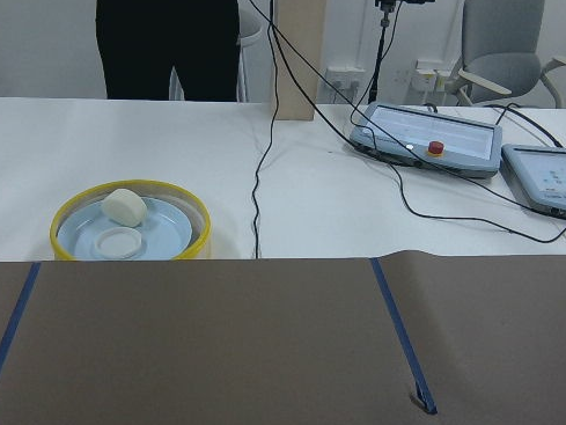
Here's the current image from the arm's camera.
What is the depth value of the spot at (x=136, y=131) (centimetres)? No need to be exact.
111 centimetres.
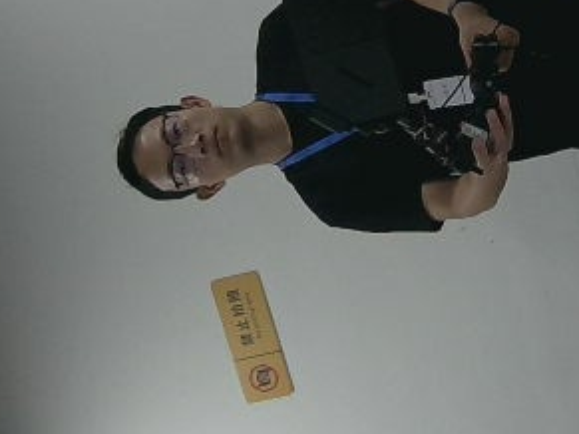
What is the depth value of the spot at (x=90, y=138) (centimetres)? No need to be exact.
269 centimetres.
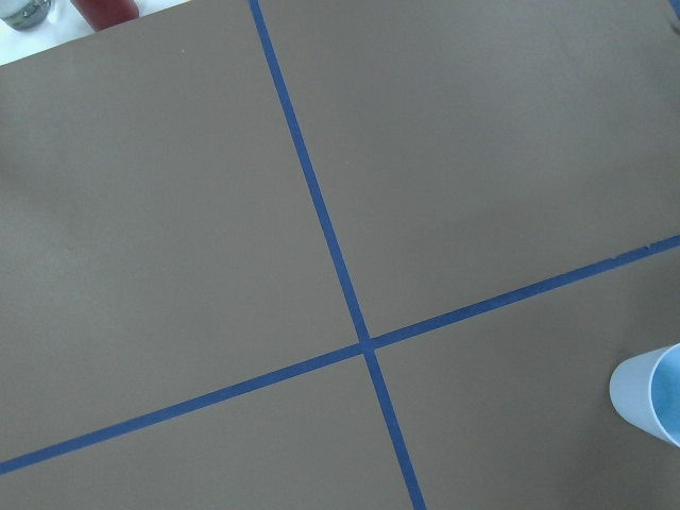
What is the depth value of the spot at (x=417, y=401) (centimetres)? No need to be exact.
43 centimetres.
